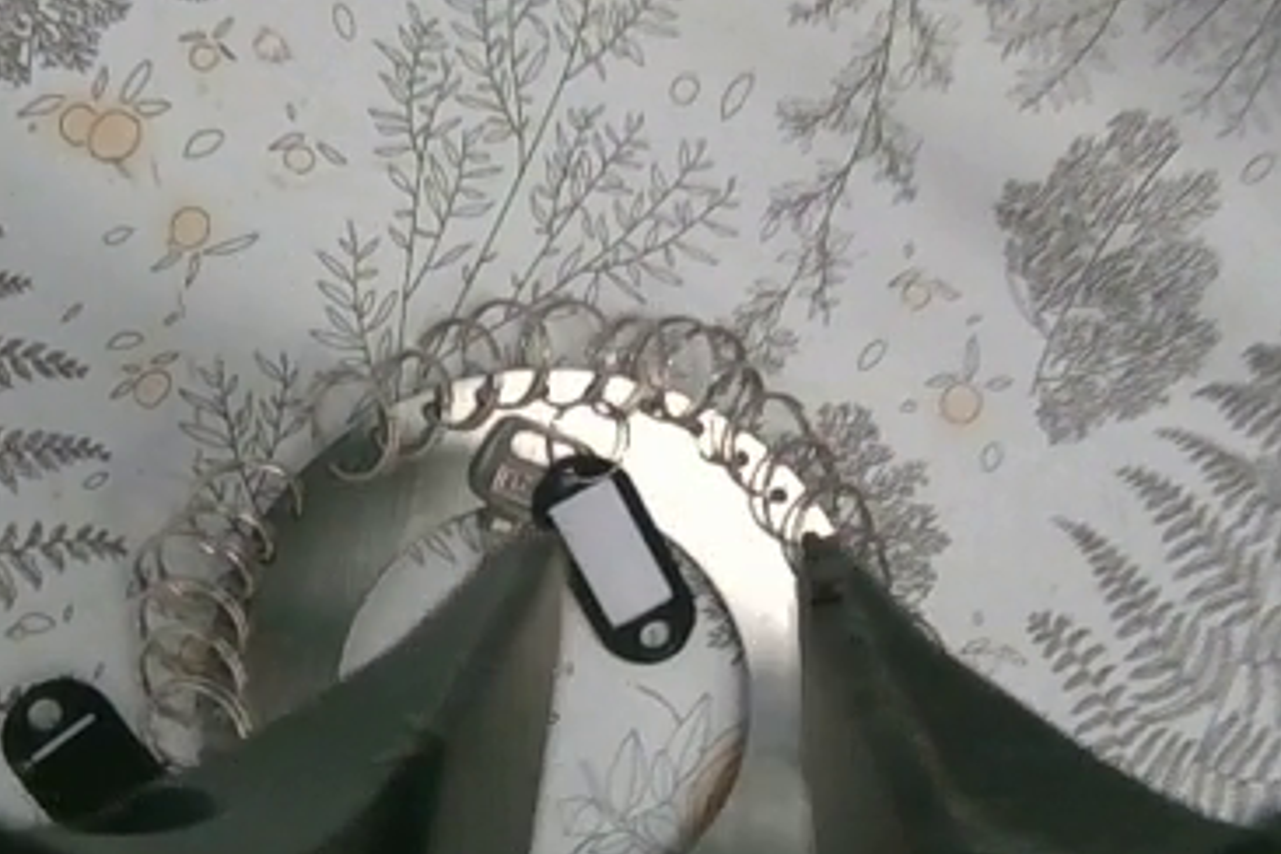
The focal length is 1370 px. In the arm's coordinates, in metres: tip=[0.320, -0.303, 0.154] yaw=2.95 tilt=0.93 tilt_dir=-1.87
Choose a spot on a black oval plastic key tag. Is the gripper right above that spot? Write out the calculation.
Black oval plastic key tag: at (628, 582)
Going straight down, the gripper lands at: (577, 514)
Error right in the image ≈ 0.011 m
Error up in the image ≈ -0.014 m
Image right, in the arm's axes = (cos(yaw), sin(yaw)) = (cos(2.95), sin(2.95)) = (-0.982, 0.190)
Image up, in the arm's axes = (-sin(yaw), cos(yaw)) = (-0.190, -0.982)
Move = error right × image right + error up × image up = 0.011 × (-0.982, 0.190) + (-0.014) × (-0.190, -0.982) = (-0.008, 0.016) m
Goal = tip + move = (0.320, -0.303) + (-0.008, 0.016) = (0.312, -0.287) m
Distance to move = √((-0.008)² + 0.016²) = 0.018 m
Lined up (within 0.02 m)? 0.018 < 0.02, so yes
